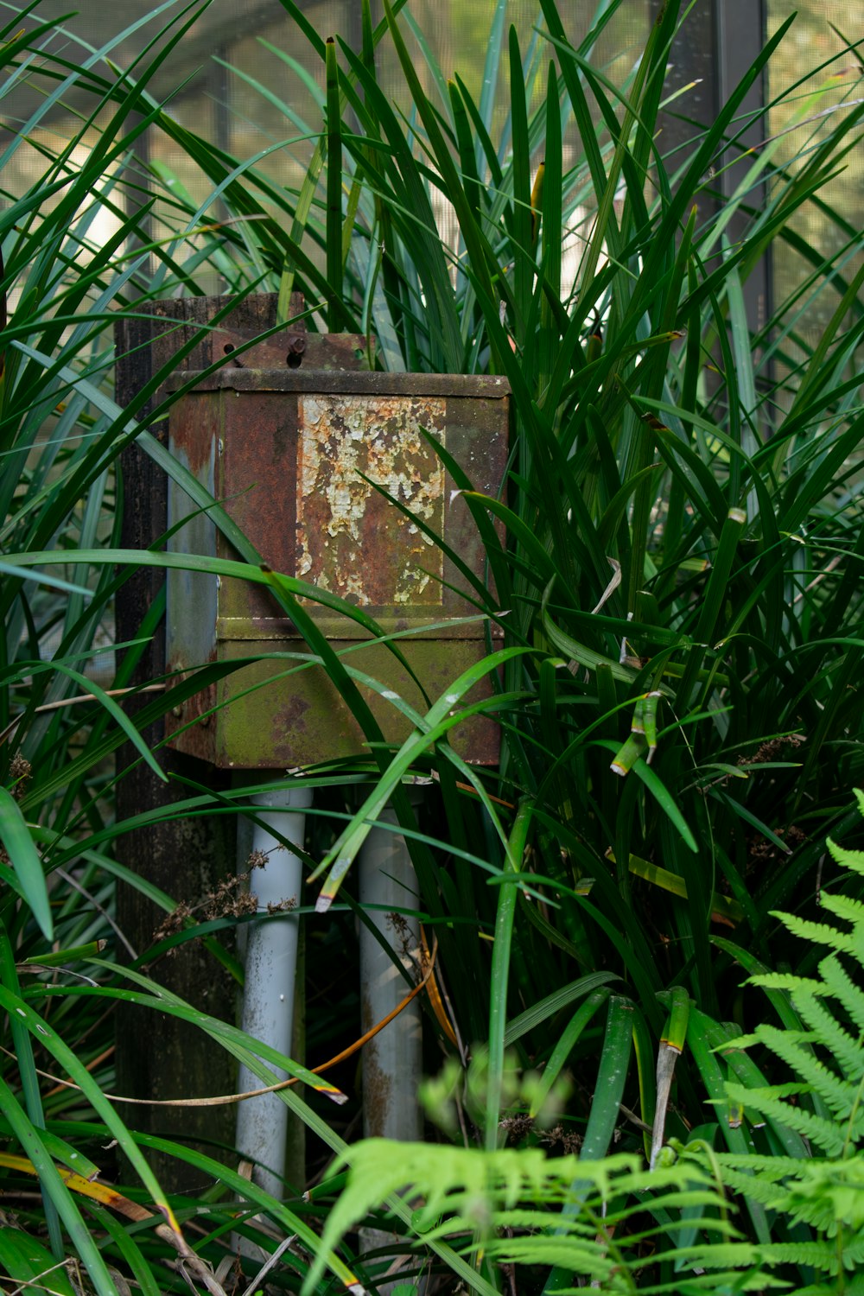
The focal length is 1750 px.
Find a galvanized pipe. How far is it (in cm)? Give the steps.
Position in the image: (272, 977)
Endpoints: (261, 1184), (284, 787)
Apparent size = √((284 − 261)² + (1184 − 787)²) = 398 px
Physical size ≈ 31.2 cm
Depth = focal length × physical size ÷ apparent size = 1750 × 31.2 ÷ 398 = 137.2 cm
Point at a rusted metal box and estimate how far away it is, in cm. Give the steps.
Position in the image: (331, 546)
Endpoints: (272, 767), (373, 375)
Apparent size = √((373 − 272)² + (767 − 375)²) = 405 px
Physical size ≈ 30.8 cm
Depth = focal length × physical size ÷ apparent size = 1750 × 30.8 ÷ 405 = 133.1 cm
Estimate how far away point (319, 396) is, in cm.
132.1
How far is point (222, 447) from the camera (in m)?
1.316
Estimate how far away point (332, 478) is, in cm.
132.8
